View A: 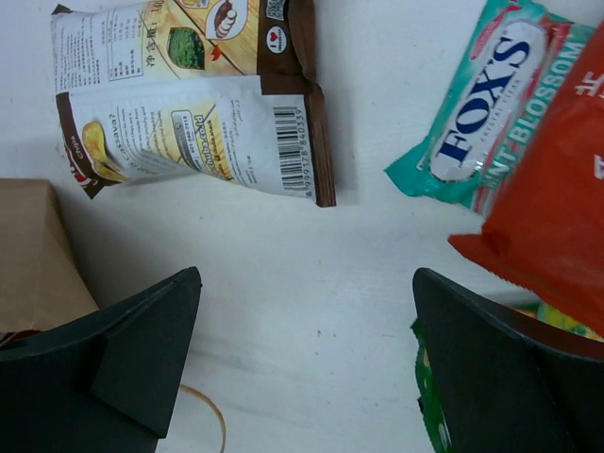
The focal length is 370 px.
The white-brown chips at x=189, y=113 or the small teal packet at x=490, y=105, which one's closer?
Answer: the small teal packet
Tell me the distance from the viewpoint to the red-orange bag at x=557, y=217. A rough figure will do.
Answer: about 0.16 meters
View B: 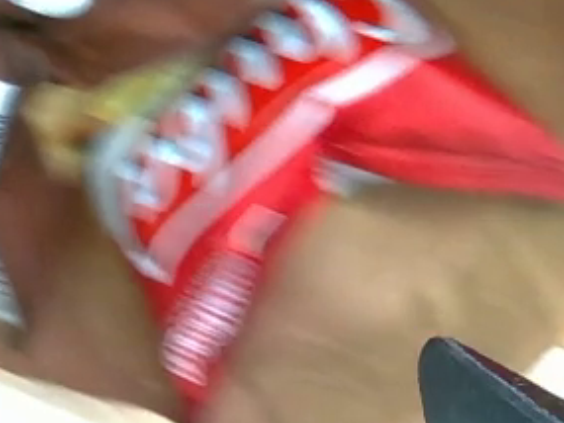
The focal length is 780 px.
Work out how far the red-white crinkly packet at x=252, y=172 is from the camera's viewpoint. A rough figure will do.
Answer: about 0.25 meters
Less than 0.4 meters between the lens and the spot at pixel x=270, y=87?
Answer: yes
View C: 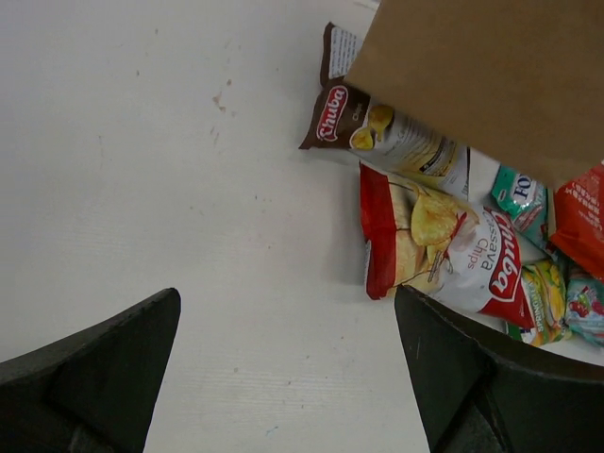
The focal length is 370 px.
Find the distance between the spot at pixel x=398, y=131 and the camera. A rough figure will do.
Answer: about 0.45 meters
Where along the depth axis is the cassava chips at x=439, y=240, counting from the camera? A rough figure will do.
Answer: about 0.43 meters
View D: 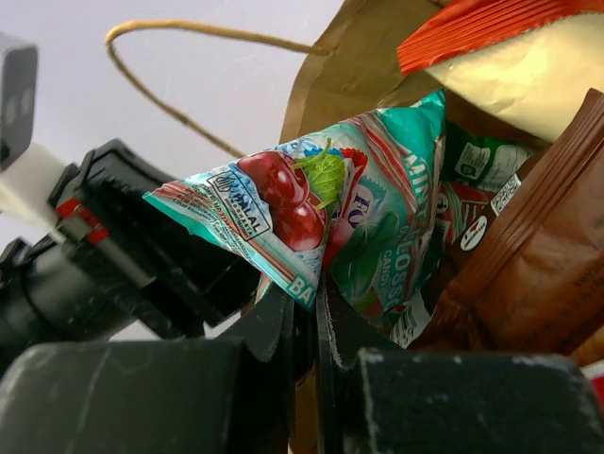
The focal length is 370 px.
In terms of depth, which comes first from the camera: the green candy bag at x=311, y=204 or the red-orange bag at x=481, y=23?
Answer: the green candy bag
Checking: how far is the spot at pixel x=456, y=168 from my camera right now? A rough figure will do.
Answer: about 0.19 meters
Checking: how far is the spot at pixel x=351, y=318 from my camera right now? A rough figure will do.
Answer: about 0.09 meters
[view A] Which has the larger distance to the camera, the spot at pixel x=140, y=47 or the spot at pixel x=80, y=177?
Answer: the spot at pixel x=80, y=177
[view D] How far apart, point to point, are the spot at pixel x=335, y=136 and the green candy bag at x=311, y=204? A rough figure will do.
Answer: about 0.03 meters
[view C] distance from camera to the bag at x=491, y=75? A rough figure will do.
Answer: about 0.33 meters
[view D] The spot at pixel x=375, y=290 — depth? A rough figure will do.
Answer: about 0.14 meters
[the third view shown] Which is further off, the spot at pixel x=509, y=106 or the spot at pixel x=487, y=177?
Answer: the spot at pixel x=487, y=177
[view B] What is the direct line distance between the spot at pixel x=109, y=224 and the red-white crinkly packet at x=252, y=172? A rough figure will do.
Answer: about 0.05 meters
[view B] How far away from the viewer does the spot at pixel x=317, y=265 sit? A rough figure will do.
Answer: about 0.27 meters
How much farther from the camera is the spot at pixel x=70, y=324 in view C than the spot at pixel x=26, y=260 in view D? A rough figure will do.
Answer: 0.18 meters
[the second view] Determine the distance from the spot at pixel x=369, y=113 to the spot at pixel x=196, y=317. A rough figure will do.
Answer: about 0.09 meters
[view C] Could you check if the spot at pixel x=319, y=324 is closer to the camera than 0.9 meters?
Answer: yes
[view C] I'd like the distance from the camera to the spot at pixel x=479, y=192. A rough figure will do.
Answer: about 0.58 meters
